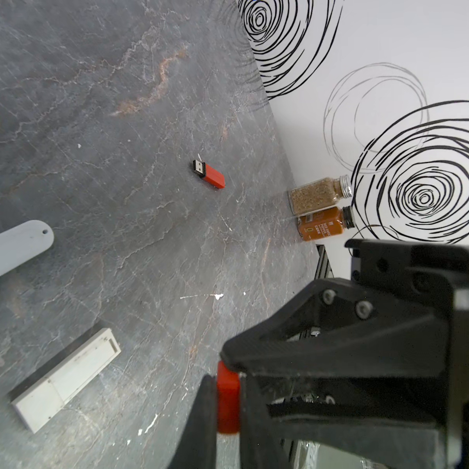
Q1. Find the gripper displacement, left-right and up-down in the camera view, that aligns it with the red usb drive at pixel (210, 175). Measure in centimeters.
A1. Shift it 1.9 cm to the left and 1.0 cm up.

Q2. What distance along the pointing axis separates the jaws from the red usb drive at pixel (210, 175) in centimeters?
A2. 23.8 cm.

Q3. depth of the small red cover at pixel (227, 395)
Measure in centimeters.
A3. Depth: 8.6 cm.

